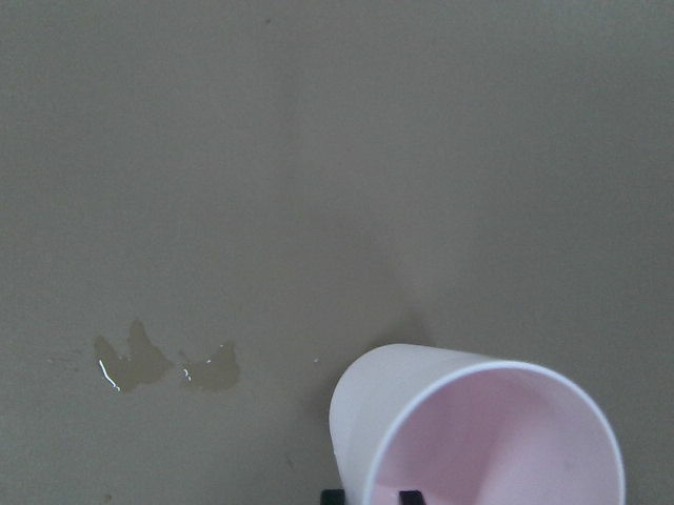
What distance is the point at column 302, row 367 from the camera at?
about 20.8 cm
What distance separates the point at column 240, row 461 from the camera?
about 20.9 cm
depth from camera for the point at column 252, row 67
about 19.8 cm
How much distance lies between the point at column 137, row 453 and the point at column 302, row 367, point to point?
about 7.9 cm
what depth is the point at column 137, row 453 at
about 20.7 cm
